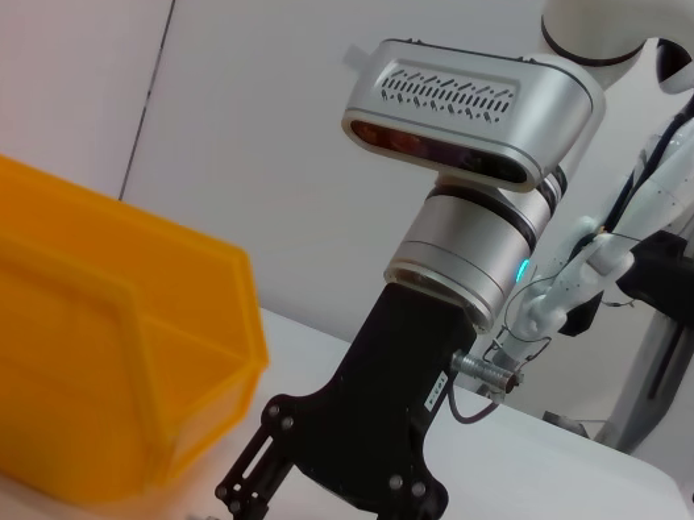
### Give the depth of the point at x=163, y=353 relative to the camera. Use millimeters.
About 492 millimetres.

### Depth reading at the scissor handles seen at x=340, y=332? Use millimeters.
No scissor handles in this image.

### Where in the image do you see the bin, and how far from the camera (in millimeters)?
x=84, y=366, 365 millimetres

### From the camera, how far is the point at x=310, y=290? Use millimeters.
About 826 millimetres.

